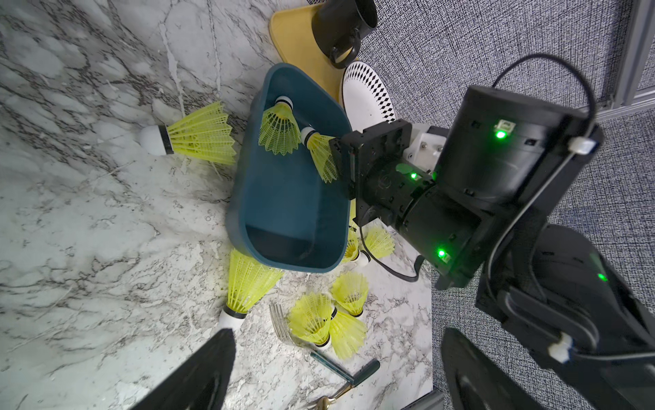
If a person nudged the silver fork at pixel 285,336 into line with the gripper, toward which side of the image would they nudge it?
Right
Should a helper move the corner shuttlecock at pixel 253,278 left or right, as seen here, to put it in line with the gripper?
Right
Is a 70 mm forward movement of the gripper going to overshoot the corner shuttlecock at pixel 253,278 with the fingertips?
No
In the image, going from the corner shuttlecock at pixel 253,278 to the teal storage box at pixel 287,215, is the direction up or down?
Up
